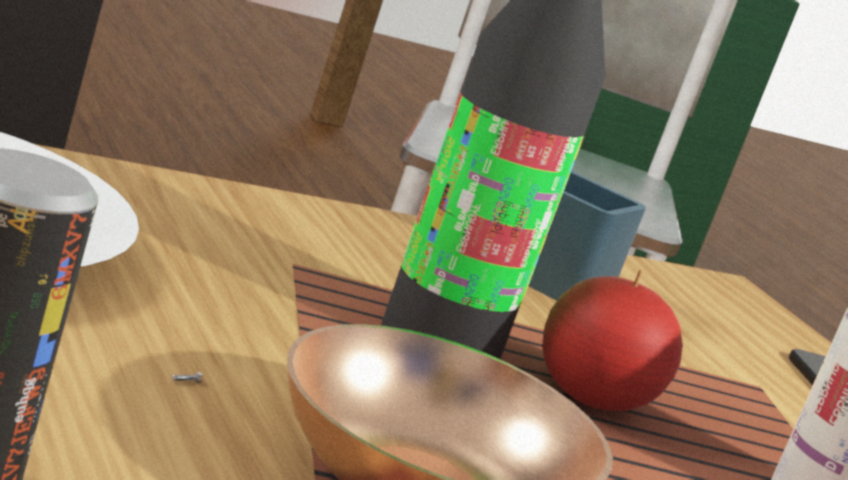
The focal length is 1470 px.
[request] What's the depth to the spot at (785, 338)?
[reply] 45.0 inches
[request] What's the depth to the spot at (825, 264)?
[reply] 173.9 inches
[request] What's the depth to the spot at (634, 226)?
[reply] 42.1 inches
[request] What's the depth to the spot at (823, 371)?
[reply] 32.0 inches
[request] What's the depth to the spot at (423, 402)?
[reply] 29.7 inches
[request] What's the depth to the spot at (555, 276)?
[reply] 41.1 inches
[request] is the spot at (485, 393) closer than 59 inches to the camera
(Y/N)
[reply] Y
